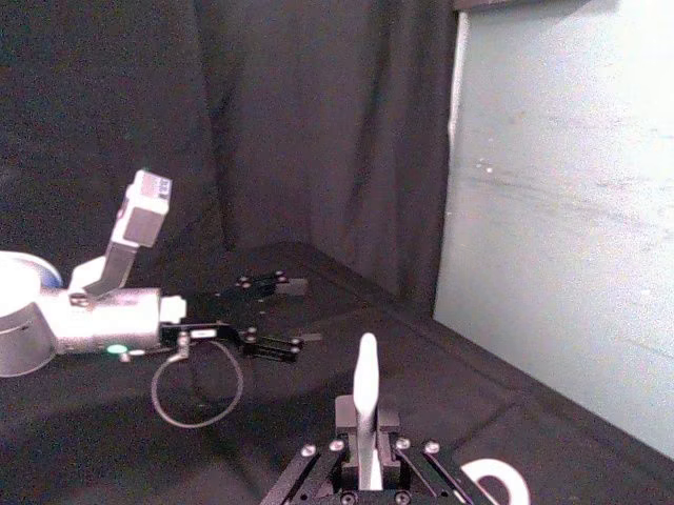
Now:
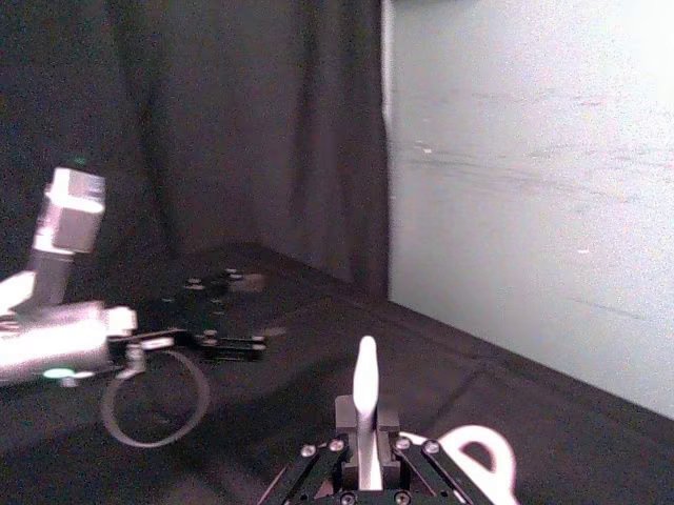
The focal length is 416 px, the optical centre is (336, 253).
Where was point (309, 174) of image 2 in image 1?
[366, 182]
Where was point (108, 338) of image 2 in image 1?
[161, 323]
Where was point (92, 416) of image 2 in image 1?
[142, 391]
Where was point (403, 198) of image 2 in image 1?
[459, 215]
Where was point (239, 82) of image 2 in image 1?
[308, 89]
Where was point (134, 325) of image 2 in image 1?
[184, 315]
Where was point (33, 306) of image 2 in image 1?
[101, 288]
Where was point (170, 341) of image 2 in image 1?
[214, 333]
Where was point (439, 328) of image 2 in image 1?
[477, 353]
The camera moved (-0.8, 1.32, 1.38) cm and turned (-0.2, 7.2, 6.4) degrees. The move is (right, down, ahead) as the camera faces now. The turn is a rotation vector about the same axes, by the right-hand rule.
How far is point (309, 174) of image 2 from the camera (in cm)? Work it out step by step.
In image 1: (366, 182)
Lens distortion: small
Corrected for the turn = (366, 182) rotated by (0.2, -7.2, -6.4) degrees = (306, 181)
Parallax in y = 181 − 174 = 7 px, too small to triangulate
Depth by eye ≈ 93.3 cm
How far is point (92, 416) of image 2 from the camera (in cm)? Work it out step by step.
In image 1: (142, 391)
Lens distortion: small
Corrected for the turn = (142, 391) rotated by (0.2, -7.2, -6.4) degrees = (93, 424)
Parallax in y = 424 − 416 = 8 px, too small to triangulate
Depth by eye ≈ 44.1 cm
